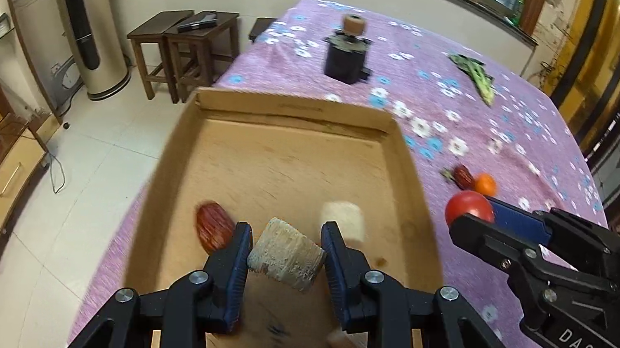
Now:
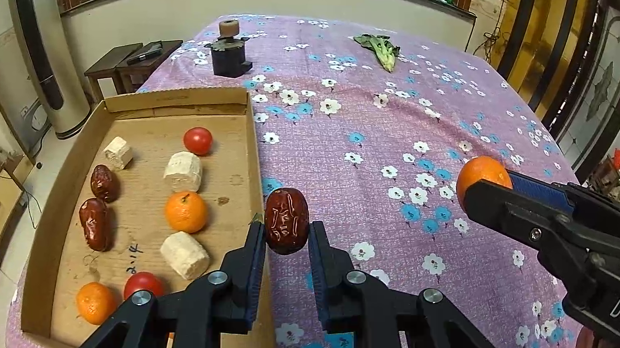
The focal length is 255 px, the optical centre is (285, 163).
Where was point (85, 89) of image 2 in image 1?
[124, 51]
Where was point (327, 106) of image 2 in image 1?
[456, 146]
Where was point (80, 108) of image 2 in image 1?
[116, 70]
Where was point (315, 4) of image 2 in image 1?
[386, 0]
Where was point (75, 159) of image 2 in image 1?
[161, 183]
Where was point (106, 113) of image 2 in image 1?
[198, 108]
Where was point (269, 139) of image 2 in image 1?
hidden
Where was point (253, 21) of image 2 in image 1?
[343, 12]
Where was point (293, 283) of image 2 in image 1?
out of view
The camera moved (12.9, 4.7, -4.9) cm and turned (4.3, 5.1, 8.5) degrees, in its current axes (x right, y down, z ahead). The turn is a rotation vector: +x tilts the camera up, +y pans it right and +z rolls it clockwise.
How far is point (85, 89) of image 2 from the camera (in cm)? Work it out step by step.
Same point in image 1: (124, 51)
Lens distortion: too large to triangulate
Estimated depth ≈ 154.8 cm
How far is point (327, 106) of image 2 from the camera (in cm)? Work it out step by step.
Same point in image 1: (456, 146)
Lens distortion: too large to triangulate
Estimated depth ≈ 34.0 cm
